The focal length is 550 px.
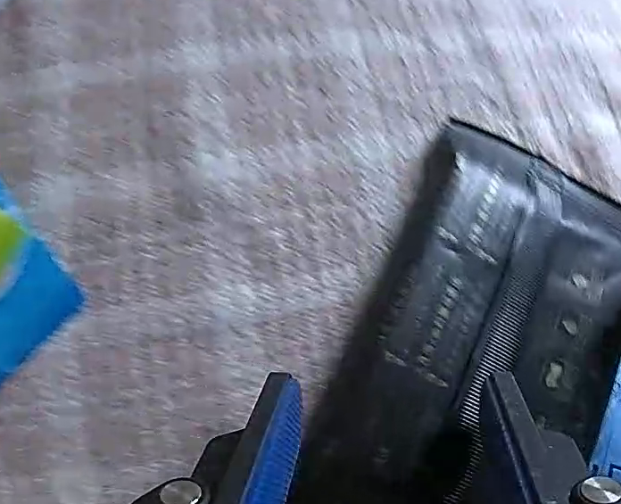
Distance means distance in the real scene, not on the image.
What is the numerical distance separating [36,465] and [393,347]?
0.109 meters

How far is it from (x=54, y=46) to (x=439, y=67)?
5.62 inches

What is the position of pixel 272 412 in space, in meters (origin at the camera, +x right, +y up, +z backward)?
(-0.008, -0.031, -0.104)

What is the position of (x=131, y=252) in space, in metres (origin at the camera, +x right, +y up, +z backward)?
(-0.053, 0.000, -0.156)

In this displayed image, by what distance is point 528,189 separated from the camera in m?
0.166

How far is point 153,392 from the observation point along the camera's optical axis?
14.5cm

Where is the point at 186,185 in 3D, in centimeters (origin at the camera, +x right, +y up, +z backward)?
(-3.8, 2.0, -16.4)

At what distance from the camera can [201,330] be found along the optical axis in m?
0.152

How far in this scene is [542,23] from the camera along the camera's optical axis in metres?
0.207

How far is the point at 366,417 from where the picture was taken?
0.144m

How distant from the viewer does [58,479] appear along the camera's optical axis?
133mm

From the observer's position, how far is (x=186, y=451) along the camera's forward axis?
141 mm

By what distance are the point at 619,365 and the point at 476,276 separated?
2.20 inches

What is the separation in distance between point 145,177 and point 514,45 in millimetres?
151

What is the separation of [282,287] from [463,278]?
5.3 centimetres

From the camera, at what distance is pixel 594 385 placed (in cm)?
14.7

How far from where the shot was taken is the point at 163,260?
0.156 m
